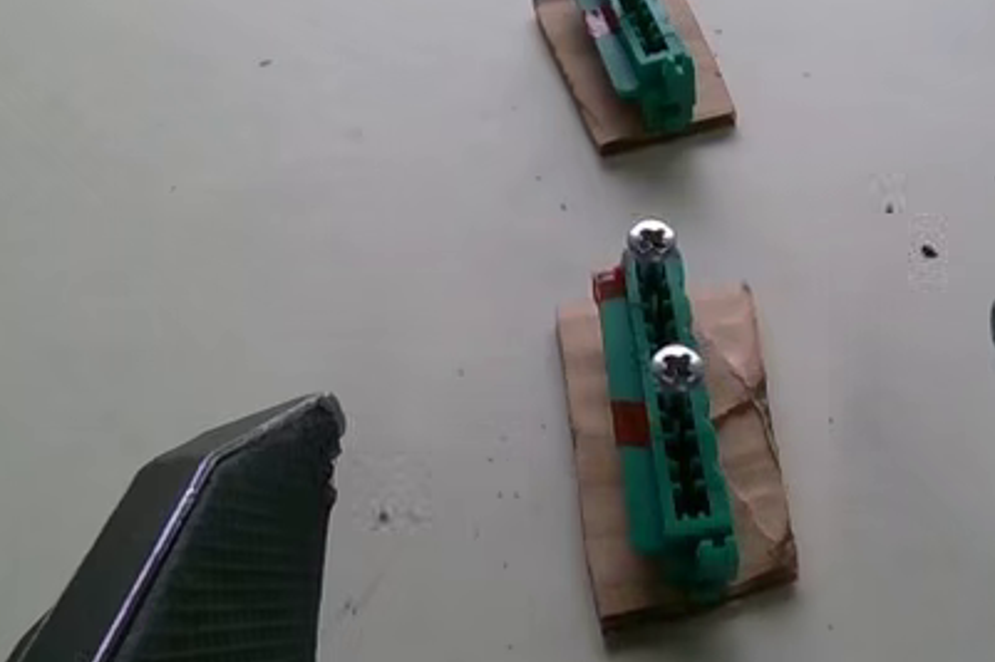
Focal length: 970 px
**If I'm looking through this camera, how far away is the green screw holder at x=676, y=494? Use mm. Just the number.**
121

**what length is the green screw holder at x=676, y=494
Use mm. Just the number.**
49

